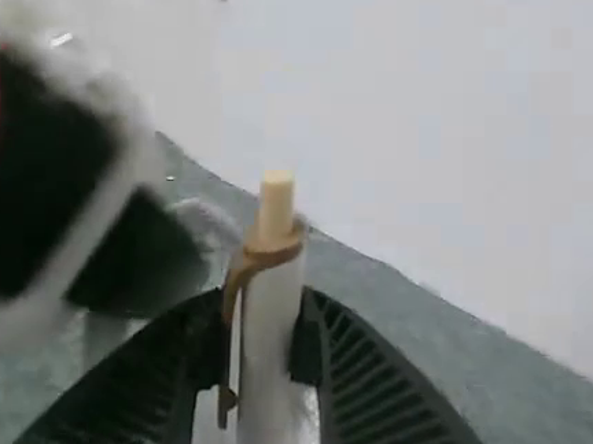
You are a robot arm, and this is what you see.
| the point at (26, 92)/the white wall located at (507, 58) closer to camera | the point at (26, 92) |
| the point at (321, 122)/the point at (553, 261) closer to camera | the point at (553, 261) |
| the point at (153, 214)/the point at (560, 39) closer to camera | the point at (153, 214) |
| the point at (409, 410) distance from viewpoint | 93 millimeters |
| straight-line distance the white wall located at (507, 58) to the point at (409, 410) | 385 millimeters |
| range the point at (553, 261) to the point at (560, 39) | 152 millimeters |
